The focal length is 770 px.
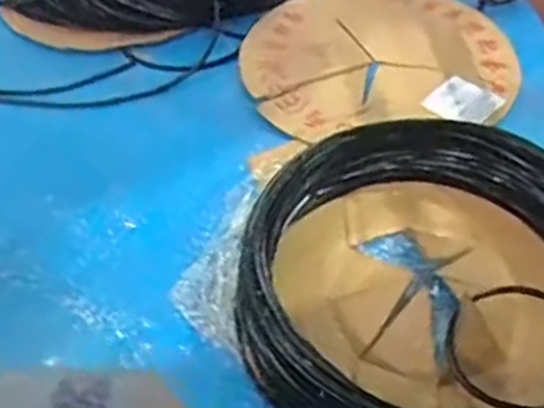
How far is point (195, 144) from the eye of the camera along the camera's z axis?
121.6cm

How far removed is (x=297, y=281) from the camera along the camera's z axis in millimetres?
1029

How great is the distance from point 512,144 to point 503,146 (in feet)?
0.039

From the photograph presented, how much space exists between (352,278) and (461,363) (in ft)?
0.591

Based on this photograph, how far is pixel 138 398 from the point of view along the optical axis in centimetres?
34.7

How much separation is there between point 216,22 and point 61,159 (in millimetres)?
372

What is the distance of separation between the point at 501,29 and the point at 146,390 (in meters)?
1.159

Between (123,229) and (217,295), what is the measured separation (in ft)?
0.609

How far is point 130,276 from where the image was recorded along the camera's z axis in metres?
1.031

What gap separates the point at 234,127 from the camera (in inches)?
48.38

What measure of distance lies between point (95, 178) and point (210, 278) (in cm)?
28.2

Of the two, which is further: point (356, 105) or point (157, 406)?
point (356, 105)

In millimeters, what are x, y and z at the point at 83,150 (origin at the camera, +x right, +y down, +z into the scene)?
(-301, -86, 1232)

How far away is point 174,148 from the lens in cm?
122.1

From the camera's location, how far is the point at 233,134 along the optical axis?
122.0 cm

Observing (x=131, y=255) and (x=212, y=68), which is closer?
(x=131, y=255)

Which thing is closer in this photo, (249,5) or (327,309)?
(327,309)

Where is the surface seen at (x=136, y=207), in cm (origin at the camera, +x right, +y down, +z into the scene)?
(-19.7, 0.4, 112.6)

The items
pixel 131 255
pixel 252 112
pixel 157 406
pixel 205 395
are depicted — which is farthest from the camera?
pixel 252 112

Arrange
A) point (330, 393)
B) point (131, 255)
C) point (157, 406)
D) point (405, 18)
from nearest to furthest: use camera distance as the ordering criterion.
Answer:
1. point (157, 406)
2. point (330, 393)
3. point (131, 255)
4. point (405, 18)

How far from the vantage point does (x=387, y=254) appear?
3.358 ft

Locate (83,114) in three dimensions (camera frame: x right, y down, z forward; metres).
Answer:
(-0.314, -0.149, 1.286)

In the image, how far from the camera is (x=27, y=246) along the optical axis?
1.090m
